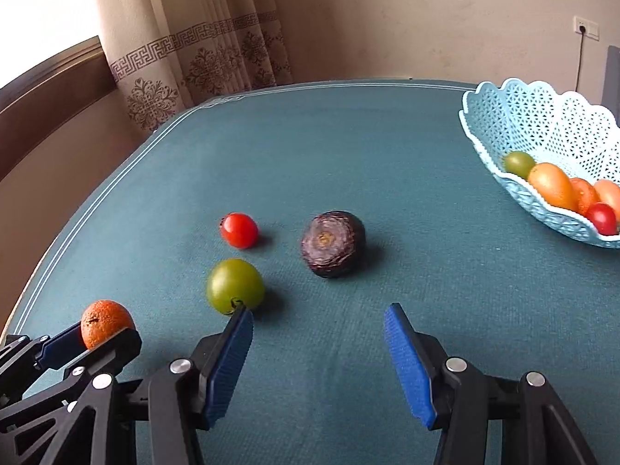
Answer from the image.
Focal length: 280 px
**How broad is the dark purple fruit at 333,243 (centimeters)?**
3.9 centimeters

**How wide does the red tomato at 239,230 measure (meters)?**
0.030 meters

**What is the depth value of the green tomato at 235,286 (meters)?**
0.152 meters

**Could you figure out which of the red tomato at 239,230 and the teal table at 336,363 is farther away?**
the red tomato

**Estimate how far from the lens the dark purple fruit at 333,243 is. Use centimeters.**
16.8 centimeters

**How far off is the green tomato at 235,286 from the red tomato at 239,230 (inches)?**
2.1 inches

